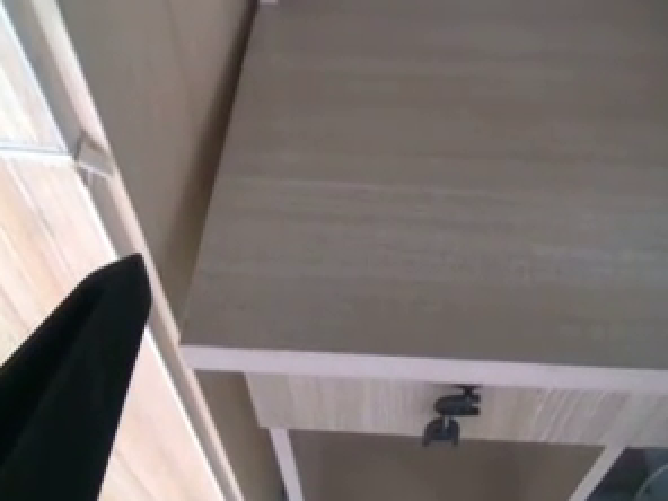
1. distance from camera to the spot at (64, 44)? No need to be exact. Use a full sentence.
Along the camera's viewing axis, the spot at (64, 44) is 34 centimetres out.
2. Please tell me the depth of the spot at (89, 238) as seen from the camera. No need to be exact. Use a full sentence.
The picture puts the spot at (89, 238) at a depth of 43 centimetres.
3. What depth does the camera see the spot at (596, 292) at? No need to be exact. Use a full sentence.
The depth of the spot at (596, 292) is 45 centimetres.
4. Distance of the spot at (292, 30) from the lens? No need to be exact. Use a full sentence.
In this image, the depth of the spot at (292, 30) is roughly 61 centimetres.
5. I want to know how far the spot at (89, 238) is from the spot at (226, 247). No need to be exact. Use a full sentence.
distance from the spot at (89, 238) to the spot at (226, 247) is roughly 9 centimetres
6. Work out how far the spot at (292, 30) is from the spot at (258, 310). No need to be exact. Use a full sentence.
The segment joining the spot at (292, 30) and the spot at (258, 310) has a length of 27 centimetres.
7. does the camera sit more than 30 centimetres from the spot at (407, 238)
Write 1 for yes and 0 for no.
1
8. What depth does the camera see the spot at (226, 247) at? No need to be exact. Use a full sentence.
The camera is separated from the spot at (226, 247) by 48 centimetres.
